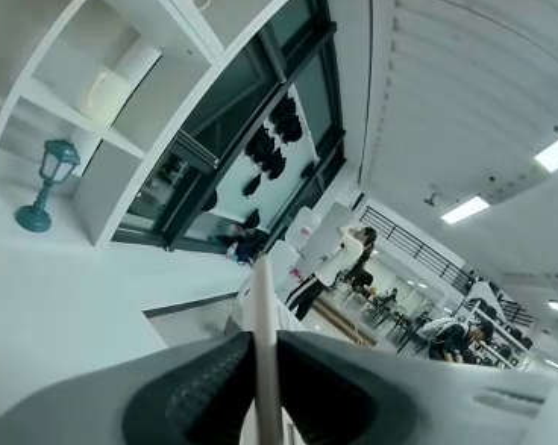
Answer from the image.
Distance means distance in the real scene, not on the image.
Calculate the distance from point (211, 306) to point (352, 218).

The distance is about 106.3 in.

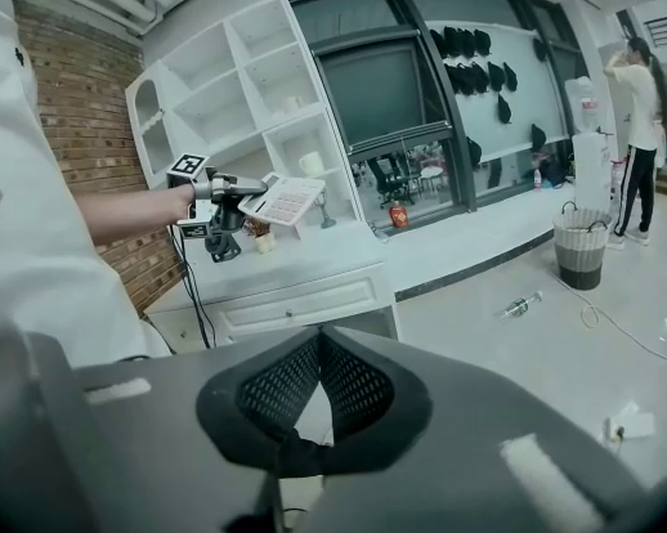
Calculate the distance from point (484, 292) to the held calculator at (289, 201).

The distance is about 57.1 in.

